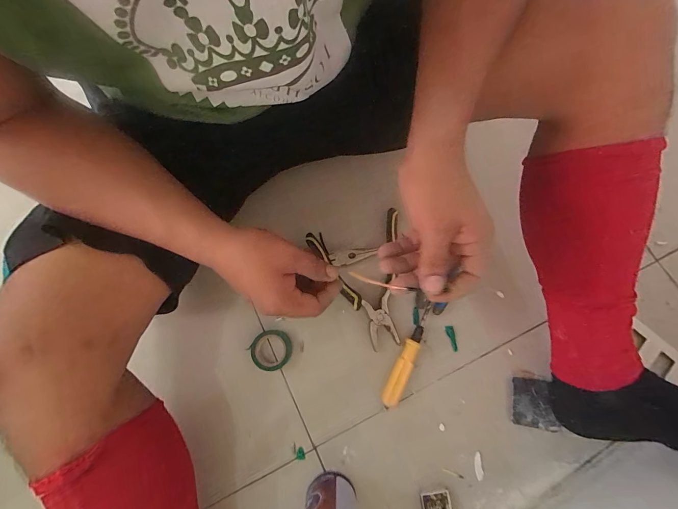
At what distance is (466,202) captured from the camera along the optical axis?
0.856ft

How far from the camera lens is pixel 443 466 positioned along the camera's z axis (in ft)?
1.425

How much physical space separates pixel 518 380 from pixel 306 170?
0.437 metres

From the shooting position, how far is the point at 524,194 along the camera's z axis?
392 mm

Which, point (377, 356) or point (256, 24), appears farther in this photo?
point (377, 356)

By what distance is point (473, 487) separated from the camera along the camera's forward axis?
42.7 cm

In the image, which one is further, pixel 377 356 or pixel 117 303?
pixel 377 356

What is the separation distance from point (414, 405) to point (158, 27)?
1.645ft

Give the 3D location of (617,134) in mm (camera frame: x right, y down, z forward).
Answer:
(270, -117, 309)

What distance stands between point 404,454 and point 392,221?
0.331m

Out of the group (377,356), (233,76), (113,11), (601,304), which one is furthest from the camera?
(377,356)

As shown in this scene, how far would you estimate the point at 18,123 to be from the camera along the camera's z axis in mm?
257

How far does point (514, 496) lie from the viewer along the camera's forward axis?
0.425 m

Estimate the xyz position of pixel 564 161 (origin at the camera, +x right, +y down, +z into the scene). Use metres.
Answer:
(0.250, -0.103, 0.353)

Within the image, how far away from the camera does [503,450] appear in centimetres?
43.9

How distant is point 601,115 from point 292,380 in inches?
18.80

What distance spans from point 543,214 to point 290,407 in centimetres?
41.8

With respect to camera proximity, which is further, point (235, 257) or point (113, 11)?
point (235, 257)

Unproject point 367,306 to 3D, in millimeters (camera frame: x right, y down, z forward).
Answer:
(41, 76, 464)

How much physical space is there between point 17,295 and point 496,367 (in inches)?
22.48

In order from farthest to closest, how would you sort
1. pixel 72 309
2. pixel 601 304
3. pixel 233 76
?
pixel 601 304
pixel 72 309
pixel 233 76

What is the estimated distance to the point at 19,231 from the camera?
31.5 centimetres

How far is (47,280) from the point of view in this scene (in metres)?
0.299
